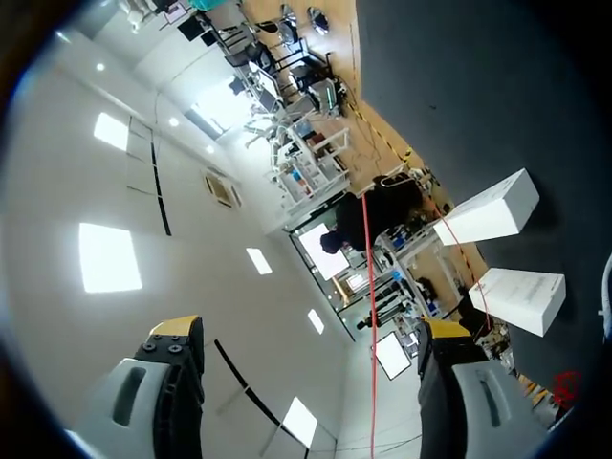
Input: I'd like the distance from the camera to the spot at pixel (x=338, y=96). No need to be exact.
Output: 7 ft
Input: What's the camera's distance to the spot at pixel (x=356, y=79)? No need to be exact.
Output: 5 ft
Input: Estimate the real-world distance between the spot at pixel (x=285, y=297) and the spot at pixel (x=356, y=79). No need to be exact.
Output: 13 ft
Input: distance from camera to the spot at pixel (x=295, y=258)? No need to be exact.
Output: 21 ft
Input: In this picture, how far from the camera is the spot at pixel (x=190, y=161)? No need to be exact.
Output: 11 ft
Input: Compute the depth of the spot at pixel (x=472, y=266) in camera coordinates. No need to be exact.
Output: 5 ft
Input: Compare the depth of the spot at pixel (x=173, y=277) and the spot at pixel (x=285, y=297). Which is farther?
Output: the spot at pixel (x=285, y=297)
